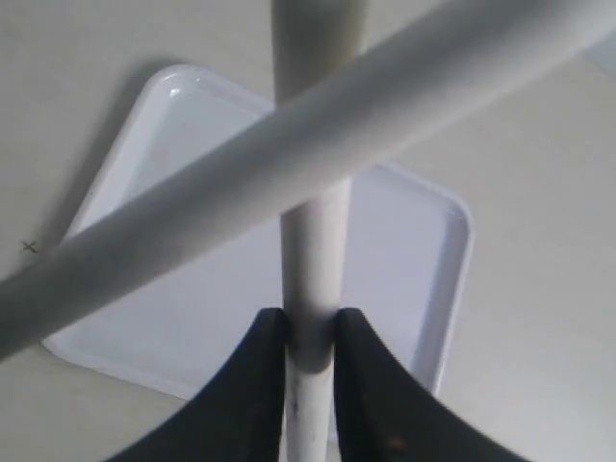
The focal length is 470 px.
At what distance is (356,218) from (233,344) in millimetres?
122

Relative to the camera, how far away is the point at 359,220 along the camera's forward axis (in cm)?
34.3

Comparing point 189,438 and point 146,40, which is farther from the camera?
point 146,40

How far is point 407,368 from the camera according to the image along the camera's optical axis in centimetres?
33.4

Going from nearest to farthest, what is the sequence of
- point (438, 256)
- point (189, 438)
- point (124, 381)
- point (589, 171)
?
point (189, 438) → point (124, 381) → point (438, 256) → point (589, 171)

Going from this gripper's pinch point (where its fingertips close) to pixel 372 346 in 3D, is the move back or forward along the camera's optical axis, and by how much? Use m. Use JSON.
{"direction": "back", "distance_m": 0.025}

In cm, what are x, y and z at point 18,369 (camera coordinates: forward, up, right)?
(26.2, -8.6, -15.7)

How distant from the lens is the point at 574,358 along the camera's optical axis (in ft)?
1.273

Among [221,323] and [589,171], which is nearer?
[221,323]

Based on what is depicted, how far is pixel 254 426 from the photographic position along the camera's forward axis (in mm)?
69

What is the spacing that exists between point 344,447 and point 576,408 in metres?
0.364

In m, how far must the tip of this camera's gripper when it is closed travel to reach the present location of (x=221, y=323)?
0.191

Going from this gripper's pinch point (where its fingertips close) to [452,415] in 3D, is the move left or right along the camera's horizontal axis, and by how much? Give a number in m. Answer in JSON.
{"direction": "right", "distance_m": 0.021}

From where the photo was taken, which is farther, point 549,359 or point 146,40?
point 549,359

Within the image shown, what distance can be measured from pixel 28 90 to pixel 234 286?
173mm

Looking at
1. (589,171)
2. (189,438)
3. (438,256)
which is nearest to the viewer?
(189,438)

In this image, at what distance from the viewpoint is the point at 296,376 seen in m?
0.119

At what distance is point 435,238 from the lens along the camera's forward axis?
1.186 ft

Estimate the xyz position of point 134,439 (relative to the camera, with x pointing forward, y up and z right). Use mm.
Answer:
(274, -130, -98)

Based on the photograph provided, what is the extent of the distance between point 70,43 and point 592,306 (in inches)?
17.53

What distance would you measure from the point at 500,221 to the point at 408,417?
0.349 meters

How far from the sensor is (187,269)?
0.299 meters

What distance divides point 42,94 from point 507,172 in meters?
0.350

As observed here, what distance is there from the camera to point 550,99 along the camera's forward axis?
1.426ft

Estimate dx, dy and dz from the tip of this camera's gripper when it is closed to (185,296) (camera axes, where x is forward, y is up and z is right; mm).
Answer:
(175, -19, -76)

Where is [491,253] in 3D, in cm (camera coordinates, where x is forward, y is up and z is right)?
(38.0, -3.3, 14.8)

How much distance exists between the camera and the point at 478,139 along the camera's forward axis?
0.399 m
